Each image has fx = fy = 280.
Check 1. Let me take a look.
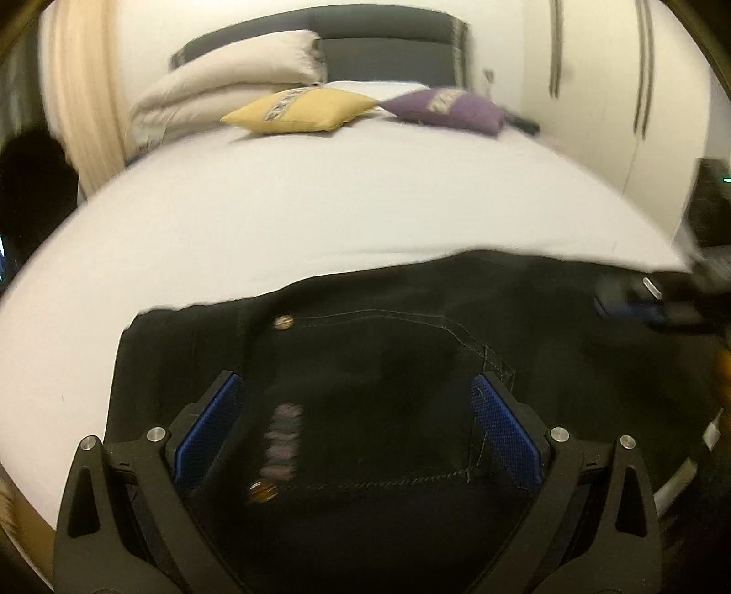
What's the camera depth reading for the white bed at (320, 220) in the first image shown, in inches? About 14.7 inches from the camera.
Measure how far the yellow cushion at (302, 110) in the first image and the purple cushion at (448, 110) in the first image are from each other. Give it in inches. Around 18.0 inches.
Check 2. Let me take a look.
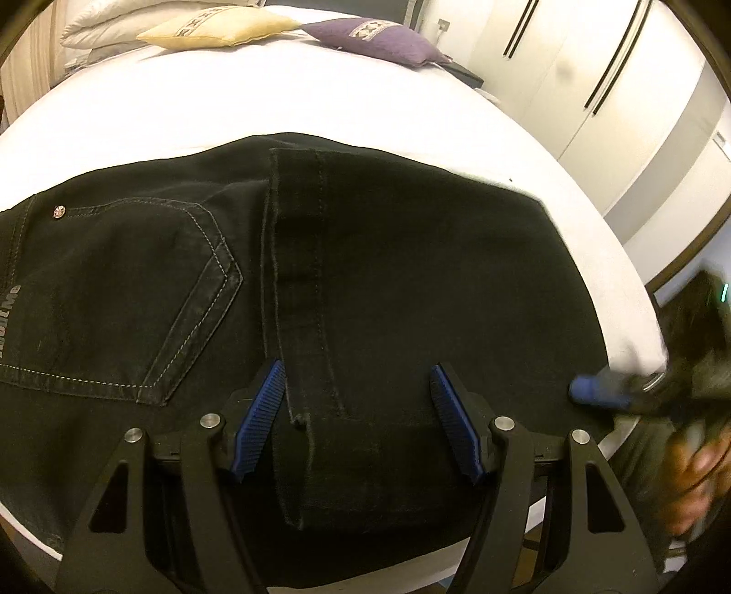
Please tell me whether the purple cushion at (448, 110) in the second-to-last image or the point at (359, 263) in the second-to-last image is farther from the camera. That's the purple cushion at (448, 110) in the second-to-last image.
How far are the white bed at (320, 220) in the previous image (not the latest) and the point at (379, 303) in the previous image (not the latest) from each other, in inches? 7.4 inches
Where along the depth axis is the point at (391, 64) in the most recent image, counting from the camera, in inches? Its depth is about 24.4 inches.
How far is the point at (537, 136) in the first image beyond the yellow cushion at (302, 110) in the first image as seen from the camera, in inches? 32.1 inches farther.
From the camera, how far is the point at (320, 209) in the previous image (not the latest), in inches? It's 15.5 inches away.
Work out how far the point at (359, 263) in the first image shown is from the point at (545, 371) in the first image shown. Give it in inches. approx 8.2 inches
